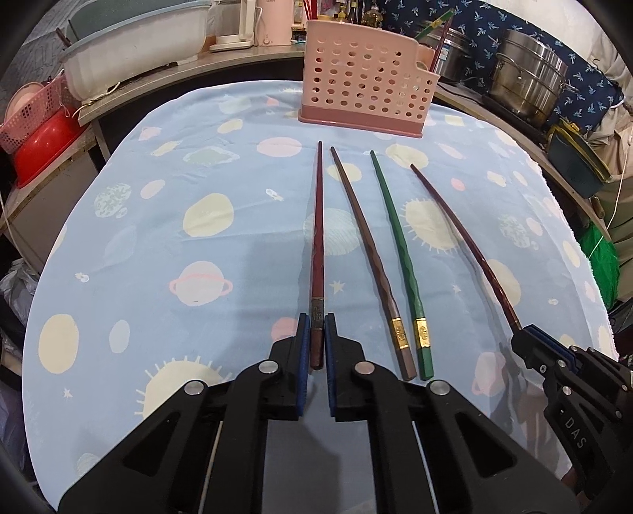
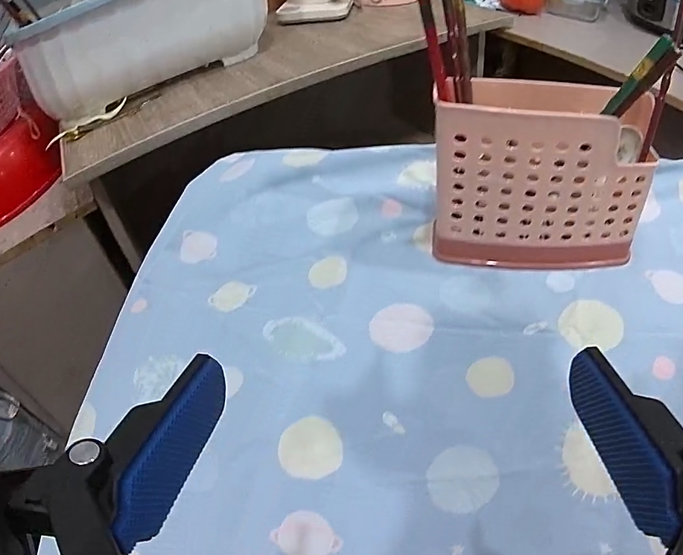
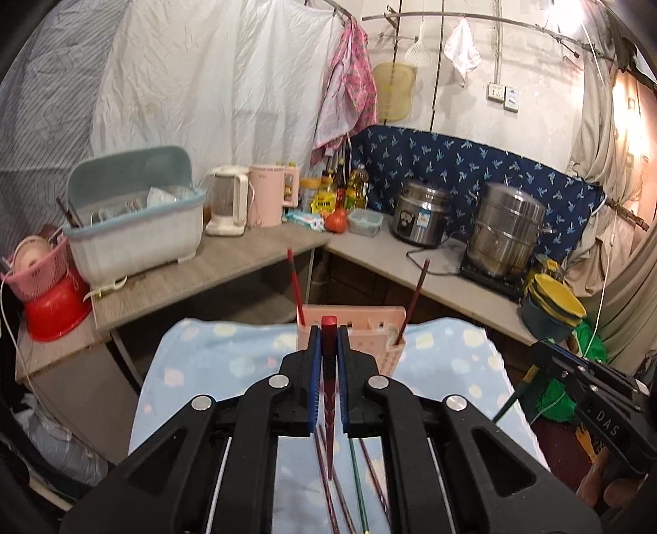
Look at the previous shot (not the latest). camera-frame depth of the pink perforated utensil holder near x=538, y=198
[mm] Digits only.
326

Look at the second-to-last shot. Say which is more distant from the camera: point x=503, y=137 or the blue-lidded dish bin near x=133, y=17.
blue-lidded dish bin near x=133, y=17

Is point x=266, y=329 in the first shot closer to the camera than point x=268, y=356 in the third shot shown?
Yes.

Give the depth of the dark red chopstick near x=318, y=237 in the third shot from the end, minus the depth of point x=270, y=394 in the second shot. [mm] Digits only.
-156

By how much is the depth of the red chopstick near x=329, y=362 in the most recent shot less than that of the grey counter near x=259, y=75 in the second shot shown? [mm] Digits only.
487

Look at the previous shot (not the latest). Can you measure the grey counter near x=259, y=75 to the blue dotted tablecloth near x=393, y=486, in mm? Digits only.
555

